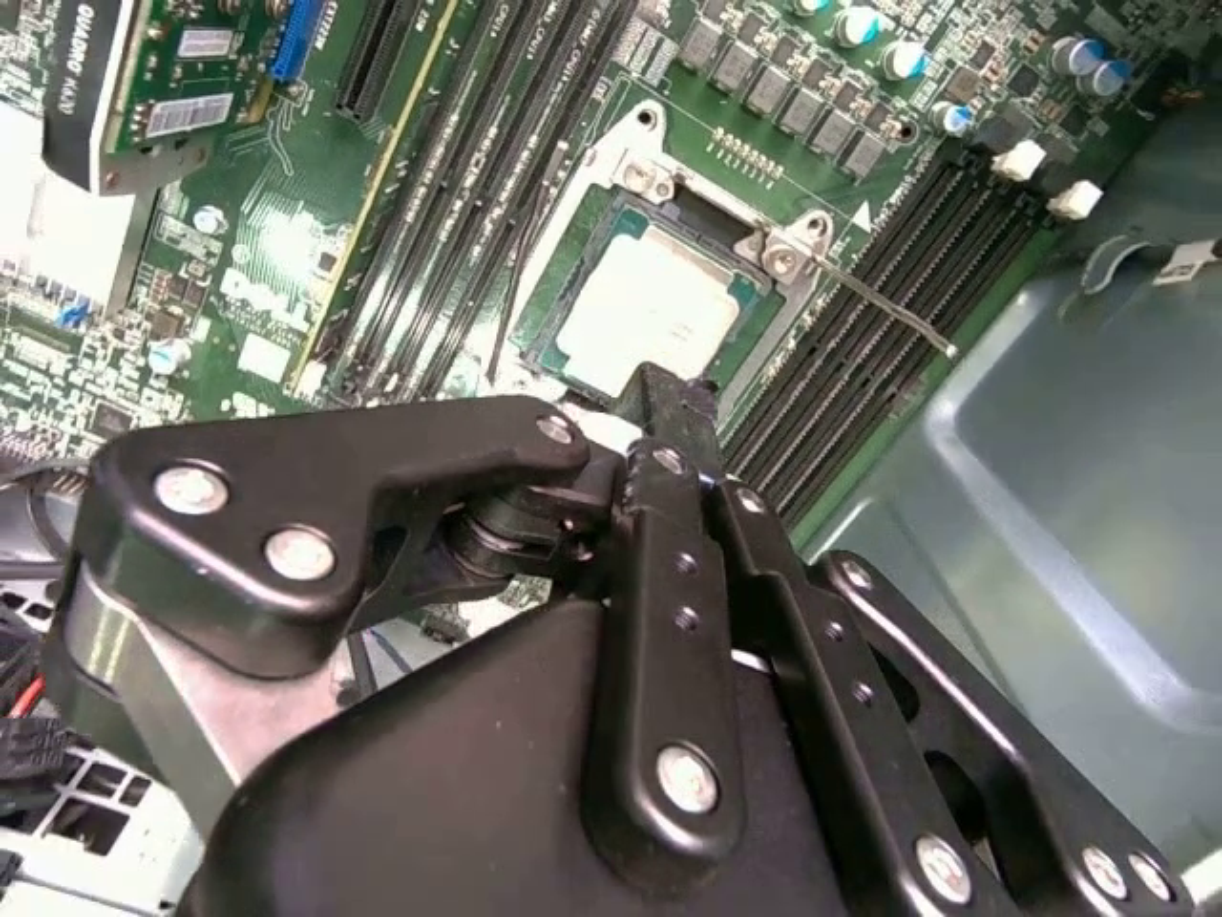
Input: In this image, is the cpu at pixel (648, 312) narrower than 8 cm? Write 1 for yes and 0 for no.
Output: 1
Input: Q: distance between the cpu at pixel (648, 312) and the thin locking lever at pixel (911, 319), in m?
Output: Straight-line distance, the cpu at pixel (648, 312) to the thin locking lever at pixel (911, 319): 0.078 m.
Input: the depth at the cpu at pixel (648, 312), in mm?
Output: The cpu at pixel (648, 312) has a depth from the camera of 215 mm.
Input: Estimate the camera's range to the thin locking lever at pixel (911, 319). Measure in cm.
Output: The z-distance from the camera to the thin locking lever at pixel (911, 319) is 22.0 cm.
